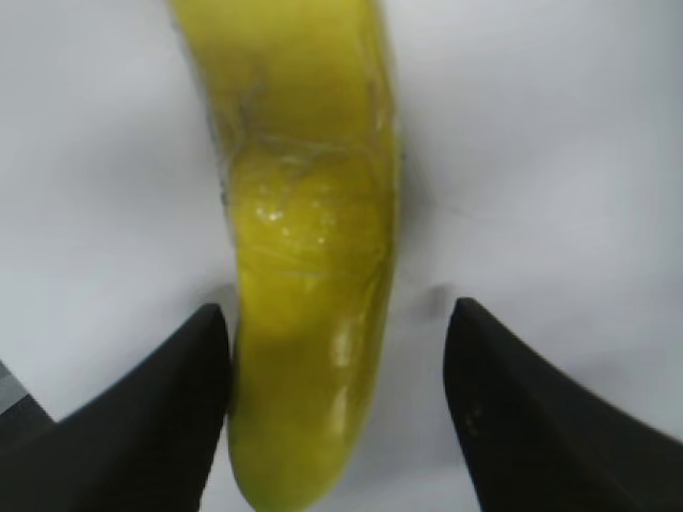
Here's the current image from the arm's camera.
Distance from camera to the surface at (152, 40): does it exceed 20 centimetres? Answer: no
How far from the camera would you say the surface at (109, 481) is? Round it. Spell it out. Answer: six centimetres
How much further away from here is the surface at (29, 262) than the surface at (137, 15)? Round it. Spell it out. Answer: three centimetres
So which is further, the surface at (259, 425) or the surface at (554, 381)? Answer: the surface at (259, 425)
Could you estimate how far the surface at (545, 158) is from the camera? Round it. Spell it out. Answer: thirteen centimetres
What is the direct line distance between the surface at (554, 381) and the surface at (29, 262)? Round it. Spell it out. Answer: thirteen centimetres
